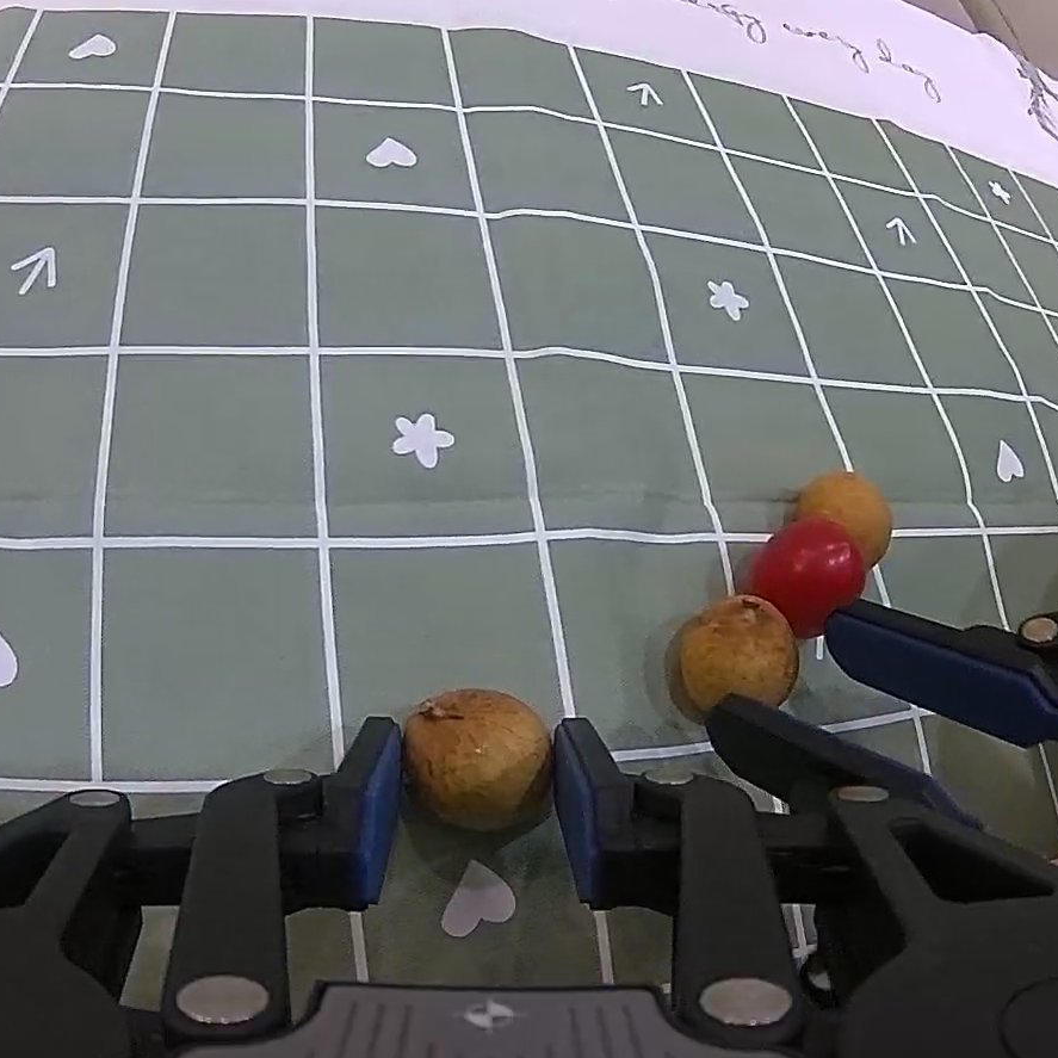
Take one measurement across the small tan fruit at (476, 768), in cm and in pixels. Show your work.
Physical size ≈ 2.4 cm
Edge pixels: (476, 690), (476, 829)
Size in the image = 829 - 690 = 139 px
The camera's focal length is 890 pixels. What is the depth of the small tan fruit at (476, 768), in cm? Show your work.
Depth = focal length × physical size / size in the image = 890 × 2.4 / 139 = 15.4 cm
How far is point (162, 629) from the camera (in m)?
0.167
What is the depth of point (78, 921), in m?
0.070
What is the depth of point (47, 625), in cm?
16.0
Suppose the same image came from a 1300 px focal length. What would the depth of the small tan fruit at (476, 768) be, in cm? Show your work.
Depth = focal length × physical size / size in the image = 1300 × 2.4 / 139 = 22.4 cm
